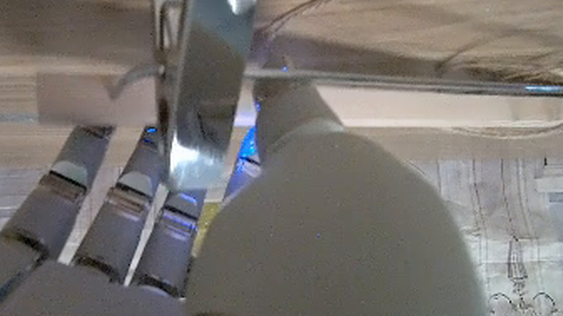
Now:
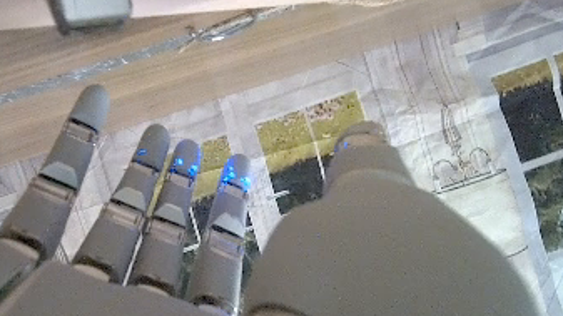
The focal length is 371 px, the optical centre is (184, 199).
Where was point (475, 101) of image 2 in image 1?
[550, 243]
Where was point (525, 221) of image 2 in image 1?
out of view
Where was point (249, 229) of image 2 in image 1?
hidden
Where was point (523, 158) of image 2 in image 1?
out of view
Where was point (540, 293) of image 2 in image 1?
out of view
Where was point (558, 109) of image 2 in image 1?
out of view
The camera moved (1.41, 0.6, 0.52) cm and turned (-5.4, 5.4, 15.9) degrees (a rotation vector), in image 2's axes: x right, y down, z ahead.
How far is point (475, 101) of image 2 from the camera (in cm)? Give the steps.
In image 1: (550, 243)
Lens distortion: small, but non-square pixels can throw off triangulation
Depth ~ 52.1 cm
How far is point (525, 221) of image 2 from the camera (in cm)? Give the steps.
In image 1: out of view, so can't triangulate
Depth ~ 51.6 cm
